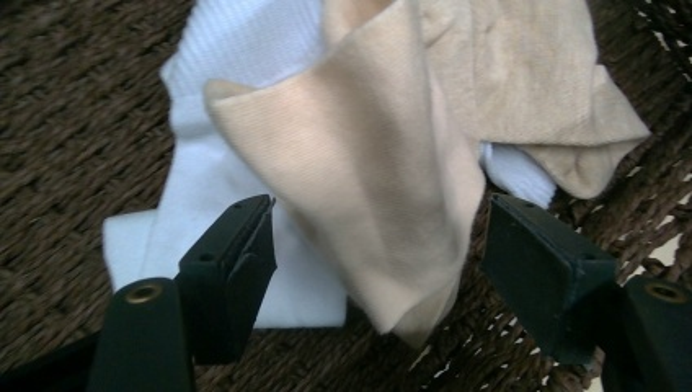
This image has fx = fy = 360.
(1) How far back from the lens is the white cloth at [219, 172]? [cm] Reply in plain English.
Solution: The distance between the lens and the white cloth at [219, 172] is 14.4 centimetres.
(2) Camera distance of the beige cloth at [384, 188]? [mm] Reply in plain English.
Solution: From where the picture was taken, the beige cloth at [384, 188] is about 111 millimetres away.
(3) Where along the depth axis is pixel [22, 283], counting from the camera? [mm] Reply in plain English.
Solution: Looking through the camera, pixel [22, 283] is about 134 millimetres away.
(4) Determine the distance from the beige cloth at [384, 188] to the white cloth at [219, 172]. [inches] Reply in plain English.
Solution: A straight line from the beige cloth at [384, 188] to the white cloth at [219, 172] would be 2.8 inches long.
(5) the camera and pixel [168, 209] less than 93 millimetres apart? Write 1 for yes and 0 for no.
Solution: 0
